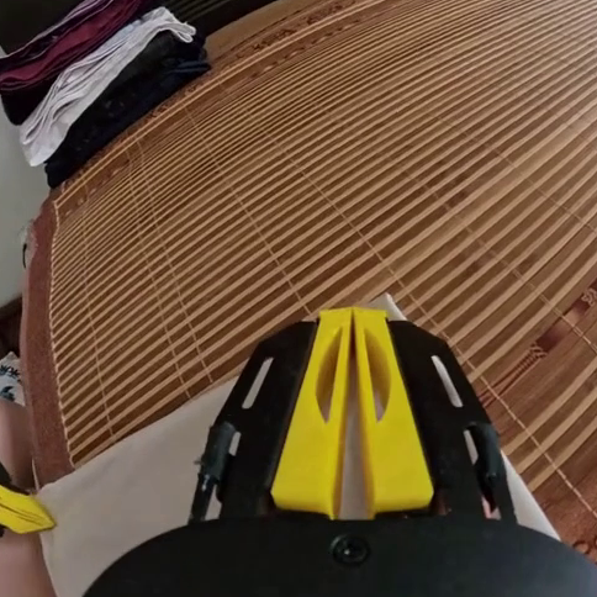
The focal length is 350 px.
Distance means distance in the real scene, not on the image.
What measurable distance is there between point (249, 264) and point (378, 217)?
0.610 feet

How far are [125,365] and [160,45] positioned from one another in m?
0.849

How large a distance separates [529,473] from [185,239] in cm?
56.0

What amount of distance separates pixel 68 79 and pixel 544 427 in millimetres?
1194

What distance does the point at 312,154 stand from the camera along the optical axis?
1.770ft

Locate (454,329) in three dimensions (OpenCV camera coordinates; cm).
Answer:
(16.3, 3.5, 34.1)

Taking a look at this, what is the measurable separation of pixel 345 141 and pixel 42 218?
0.885 m

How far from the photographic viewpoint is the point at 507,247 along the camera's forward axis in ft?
1.158

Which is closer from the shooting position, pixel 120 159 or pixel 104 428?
pixel 104 428

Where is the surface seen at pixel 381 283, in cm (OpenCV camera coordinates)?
(9.7, -1.7, 39.7)

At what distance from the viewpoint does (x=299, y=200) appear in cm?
50.1

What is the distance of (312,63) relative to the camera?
690 mm

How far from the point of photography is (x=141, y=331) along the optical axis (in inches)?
19.82

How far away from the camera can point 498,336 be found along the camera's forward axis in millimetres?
320

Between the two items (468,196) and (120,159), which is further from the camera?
(120,159)

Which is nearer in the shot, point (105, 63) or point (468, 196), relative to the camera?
point (468, 196)

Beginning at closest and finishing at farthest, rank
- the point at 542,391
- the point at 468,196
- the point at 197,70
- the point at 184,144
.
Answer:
the point at 542,391 → the point at 468,196 → the point at 184,144 → the point at 197,70

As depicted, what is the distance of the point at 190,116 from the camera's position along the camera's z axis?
765mm

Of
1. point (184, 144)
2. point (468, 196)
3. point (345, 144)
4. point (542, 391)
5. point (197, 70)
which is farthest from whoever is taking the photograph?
point (197, 70)

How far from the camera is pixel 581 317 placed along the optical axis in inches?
11.29

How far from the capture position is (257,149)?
59.7cm

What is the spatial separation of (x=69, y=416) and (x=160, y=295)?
25.5 centimetres

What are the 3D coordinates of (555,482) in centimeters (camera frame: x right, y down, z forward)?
(22.7, 17.6, 23.8)
